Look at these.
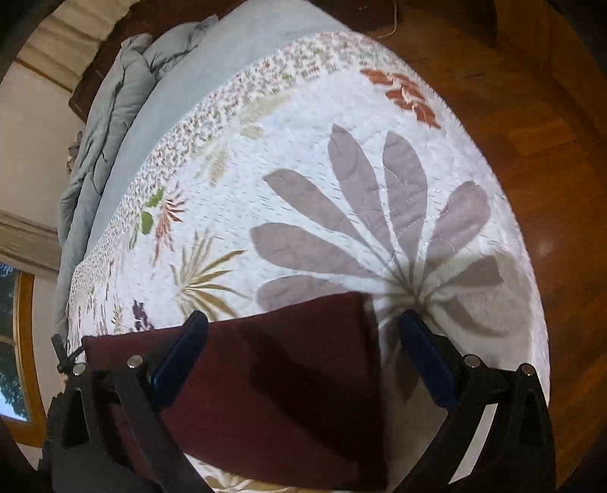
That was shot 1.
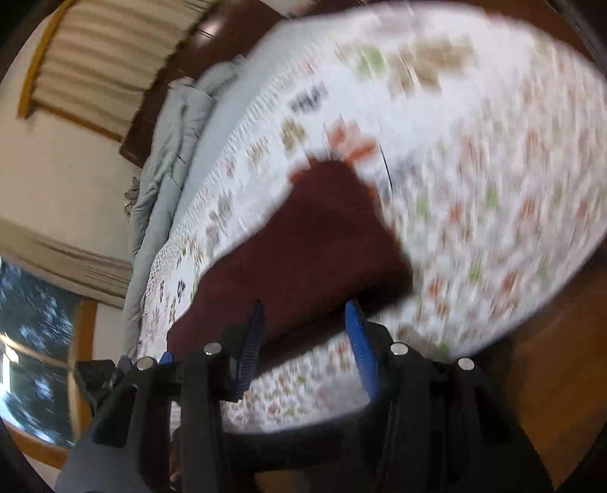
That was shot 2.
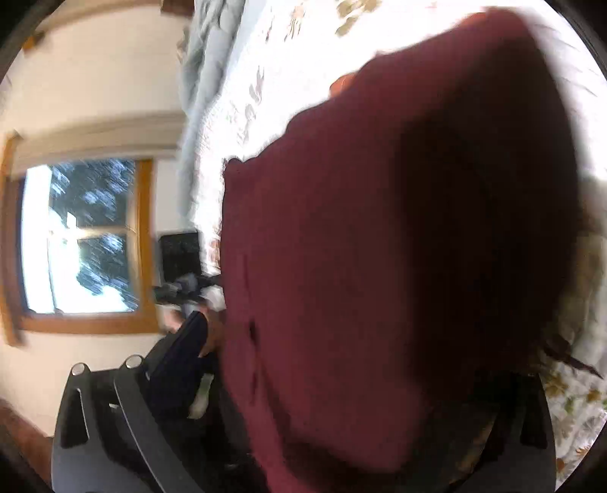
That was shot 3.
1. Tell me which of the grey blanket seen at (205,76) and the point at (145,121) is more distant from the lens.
The point at (145,121)
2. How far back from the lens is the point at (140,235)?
Approximately 1492 mm
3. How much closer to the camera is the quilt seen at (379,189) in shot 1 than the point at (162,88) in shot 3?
1214 mm
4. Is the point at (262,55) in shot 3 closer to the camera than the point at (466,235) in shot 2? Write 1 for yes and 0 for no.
0
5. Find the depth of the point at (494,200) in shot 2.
Approximately 134 mm
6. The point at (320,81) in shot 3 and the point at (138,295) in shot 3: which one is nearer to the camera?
The point at (320,81) in shot 3
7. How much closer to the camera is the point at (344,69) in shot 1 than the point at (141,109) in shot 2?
1158 mm
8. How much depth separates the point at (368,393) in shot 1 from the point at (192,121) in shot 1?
Approximately 176 mm
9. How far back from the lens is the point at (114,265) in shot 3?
Approximately 1431 mm
